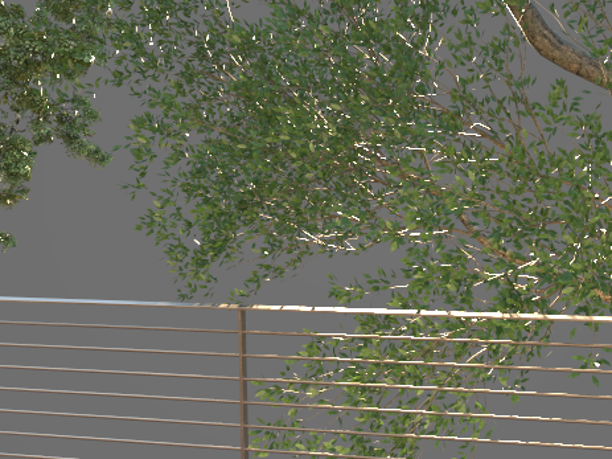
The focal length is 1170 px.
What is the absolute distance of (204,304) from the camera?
425cm

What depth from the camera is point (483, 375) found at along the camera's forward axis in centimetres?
759

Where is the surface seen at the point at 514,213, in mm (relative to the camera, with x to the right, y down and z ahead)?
(1227, -91, 6792)

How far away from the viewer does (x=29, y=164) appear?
21781mm

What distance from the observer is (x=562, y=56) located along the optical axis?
1109 centimetres

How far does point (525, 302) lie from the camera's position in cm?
660

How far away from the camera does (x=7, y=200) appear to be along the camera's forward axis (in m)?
24.0

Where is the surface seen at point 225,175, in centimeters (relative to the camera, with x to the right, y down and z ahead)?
(-68, -47, 1019)

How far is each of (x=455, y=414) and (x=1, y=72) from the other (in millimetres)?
19893

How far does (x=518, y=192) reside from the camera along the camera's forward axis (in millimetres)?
7469

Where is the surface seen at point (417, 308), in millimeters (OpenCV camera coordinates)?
(636, 451, 6682)

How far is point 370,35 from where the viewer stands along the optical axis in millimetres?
7332

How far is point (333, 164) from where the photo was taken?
9.69 meters
